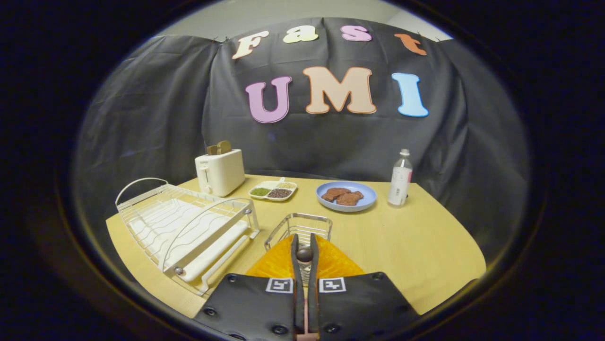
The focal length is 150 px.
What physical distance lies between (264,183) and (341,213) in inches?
14.24

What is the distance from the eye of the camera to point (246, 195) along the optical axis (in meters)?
0.561

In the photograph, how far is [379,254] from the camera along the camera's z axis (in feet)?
0.841

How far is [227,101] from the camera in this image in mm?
786

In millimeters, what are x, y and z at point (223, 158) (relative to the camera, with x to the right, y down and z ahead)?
(-290, -74, 498)

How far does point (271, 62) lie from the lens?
0.648 metres

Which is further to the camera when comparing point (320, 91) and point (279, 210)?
point (320, 91)

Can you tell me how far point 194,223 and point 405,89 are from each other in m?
1.077

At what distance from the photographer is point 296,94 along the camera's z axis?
2.271ft

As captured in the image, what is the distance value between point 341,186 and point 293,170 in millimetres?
333

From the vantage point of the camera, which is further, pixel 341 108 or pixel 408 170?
pixel 341 108

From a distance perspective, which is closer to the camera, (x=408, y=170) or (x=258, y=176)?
(x=408, y=170)

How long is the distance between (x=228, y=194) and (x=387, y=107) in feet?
2.790

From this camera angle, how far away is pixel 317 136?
0.739 metres

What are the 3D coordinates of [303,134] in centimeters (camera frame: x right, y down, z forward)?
(-0.7, -24.3, 75.2)

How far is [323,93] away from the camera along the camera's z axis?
2.165 ft

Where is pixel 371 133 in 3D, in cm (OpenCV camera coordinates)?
(31.9, -23.7, 66.7)

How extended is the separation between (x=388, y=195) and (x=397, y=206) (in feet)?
0.164

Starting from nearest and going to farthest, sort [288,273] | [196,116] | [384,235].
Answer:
1. [288,273]
2. [384,235]
3. [196,116]

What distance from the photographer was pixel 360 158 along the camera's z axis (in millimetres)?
719

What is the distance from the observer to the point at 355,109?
0.651 m

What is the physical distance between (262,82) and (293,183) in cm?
68.2

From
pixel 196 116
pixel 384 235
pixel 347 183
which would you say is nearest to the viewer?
pixel 384 235
